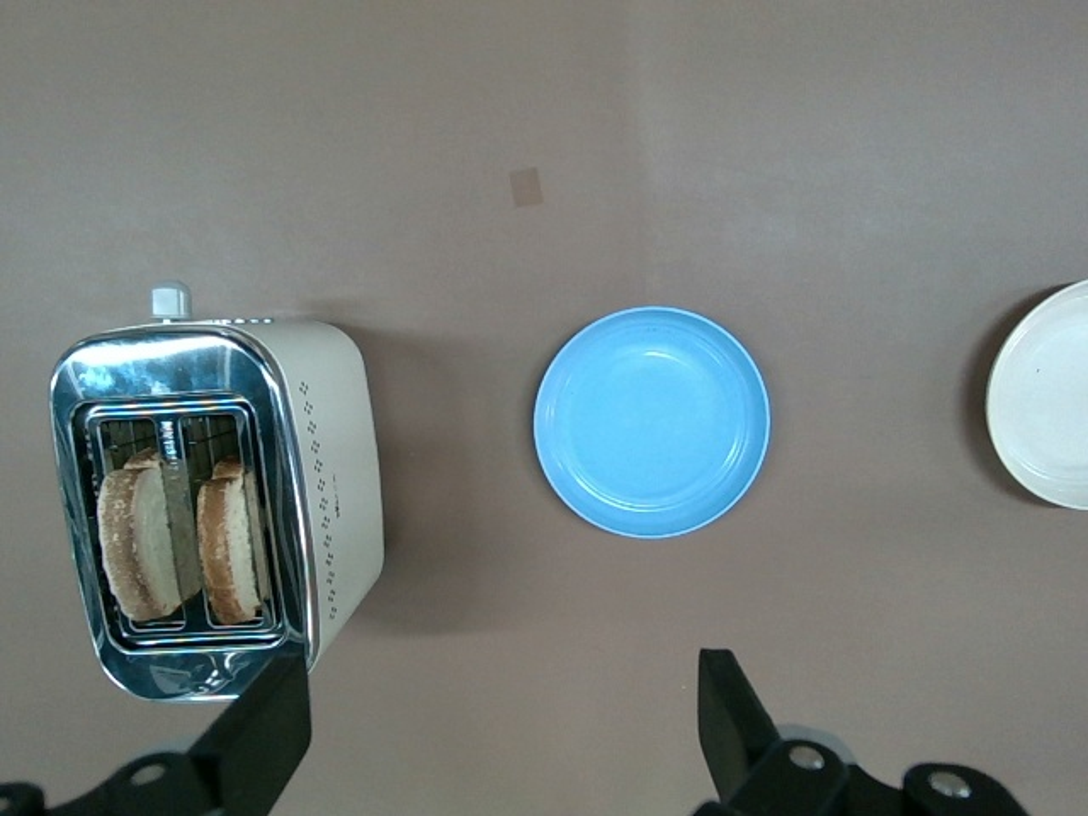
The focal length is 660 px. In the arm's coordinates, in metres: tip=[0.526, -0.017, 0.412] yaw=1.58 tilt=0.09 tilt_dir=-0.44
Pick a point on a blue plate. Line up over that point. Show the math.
Blue plate: at (651, 420)
Spot straight below the gripper: (556, 407)
Gap right in the image ≈ 0.082 m
Gap up in the image ≈ -0.014 m
Image right, in the arm's axes = (cos(yaw), sin(yaw)) = (cos(1.58), sin(1.58)) = (-0.009, 1.000)
Image up, in the arm's axes = (-sin(yaw), cos(yaw)) = (-1.000, -0.009)
Move = gap right * image right + gap up * image up = 0.082 * (-0.009, 1.000) + (-0.014) * (-1.000, -0.009) = (0.013, 0.082) m
New position = tip + move = (0.526, -0.017) + (0.013, 0.082) = (0.539, 0.065) m
Length of the move = sqrt(0.013^2 + 0.082^2) = 0.083 m
Lined up already (within 0.02 m)? 0.083 >= 0.02, so no
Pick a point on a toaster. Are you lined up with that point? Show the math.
Toaster: at (266, 395)
Spot straight below the gripper: (556, 407)
Gap right in the image ≈ -0.172 m
Gap up in the image ≈ 0.037 m
Image right, in the arm's axes = (cos(yaw), sin(yaw)) = (cos(1.58), sin(1.58)) = (-0.009, 1.000)
Image up, in the arm's axes = (-sin(yaw), cos(yaw)) = (-1.000, -0.009)
Move = gap right * image right + gap up * image up = -0.172 * (-0.009, 1.000) + 0.037 * (-1.000, -0.009) = (-0.035, -0.172) m
New position = tip + move = (0.526, -0.017) + (-0.035, -0.172) = (0.491, -0.189) m
Length of the move = sqrt((-0.035)^2 + (-0.172)^2) = 0.176 m
Lined up (within 0.02 m)? 0.176 >= 0.02, so no
